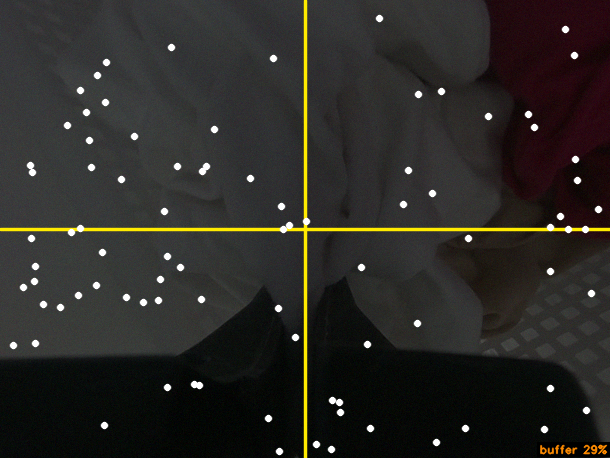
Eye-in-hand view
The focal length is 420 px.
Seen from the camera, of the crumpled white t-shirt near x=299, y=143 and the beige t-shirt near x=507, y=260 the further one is the beige t-shirt.
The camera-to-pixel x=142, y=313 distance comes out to 0.165 metres.
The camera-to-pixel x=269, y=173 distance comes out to 0.125 metres.
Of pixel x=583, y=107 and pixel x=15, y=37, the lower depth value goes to pixel x=583, y=107.
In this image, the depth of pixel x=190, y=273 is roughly 0.153 metres.
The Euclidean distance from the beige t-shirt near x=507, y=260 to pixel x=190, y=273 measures 0.149 metres.
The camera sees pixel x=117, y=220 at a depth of 0.167 metres.
